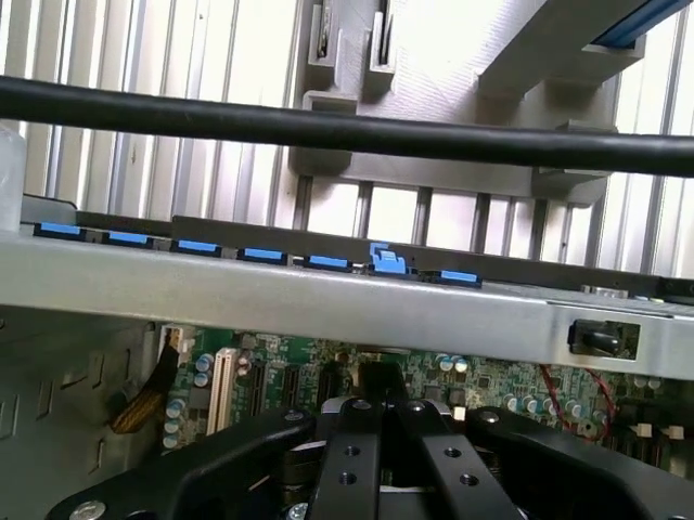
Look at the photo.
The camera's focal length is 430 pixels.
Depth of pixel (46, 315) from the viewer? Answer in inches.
5.8
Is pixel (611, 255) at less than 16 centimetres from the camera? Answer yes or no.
no
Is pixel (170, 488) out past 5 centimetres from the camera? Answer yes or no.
yes
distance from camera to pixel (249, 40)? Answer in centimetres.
27.2
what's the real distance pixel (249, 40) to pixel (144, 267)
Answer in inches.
8.7
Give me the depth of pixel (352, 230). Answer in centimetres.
28.0
